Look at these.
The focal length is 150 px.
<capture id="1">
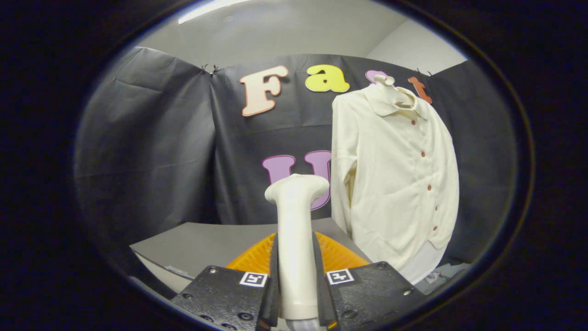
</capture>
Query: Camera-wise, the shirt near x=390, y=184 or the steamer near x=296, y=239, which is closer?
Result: The steamer is in front.
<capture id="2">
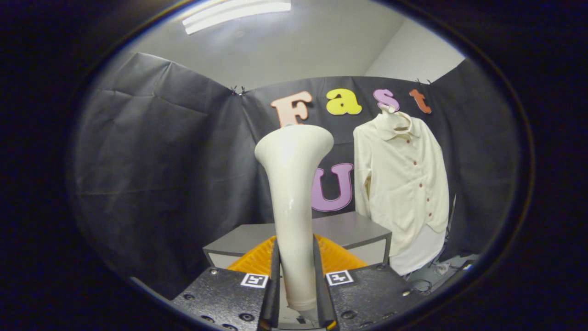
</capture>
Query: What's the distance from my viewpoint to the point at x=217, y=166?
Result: It's about 63.0 cm away.
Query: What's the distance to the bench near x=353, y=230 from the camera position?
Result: It's 39.2 cm away.
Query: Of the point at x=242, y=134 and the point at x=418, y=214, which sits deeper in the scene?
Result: I'd go with the point at x=242, y=134.
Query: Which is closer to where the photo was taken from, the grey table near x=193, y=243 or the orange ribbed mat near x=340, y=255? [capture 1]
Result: The orange ribbed mat is closest.
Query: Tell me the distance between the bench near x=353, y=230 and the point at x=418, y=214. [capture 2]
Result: Straight line: 28.9 cm.
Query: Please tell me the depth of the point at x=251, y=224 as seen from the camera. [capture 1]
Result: It's roughly 69.1 cm from the lens.
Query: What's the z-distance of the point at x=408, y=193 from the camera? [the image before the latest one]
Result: It's about 27.9 cm away.
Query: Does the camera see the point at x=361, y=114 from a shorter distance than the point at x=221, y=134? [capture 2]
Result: No
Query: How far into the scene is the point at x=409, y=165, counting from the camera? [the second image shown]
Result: It's about 45.7 cm away.
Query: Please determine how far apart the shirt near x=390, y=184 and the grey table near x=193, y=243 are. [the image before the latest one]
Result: 48.8 cm or so.
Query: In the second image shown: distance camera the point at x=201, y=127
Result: About 57.6 cm from the camera.
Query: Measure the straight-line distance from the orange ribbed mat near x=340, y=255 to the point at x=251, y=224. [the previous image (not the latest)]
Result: 69.0 cm or so.
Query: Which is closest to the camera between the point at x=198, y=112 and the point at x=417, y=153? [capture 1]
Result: I'd say the point at x=417, y=153.
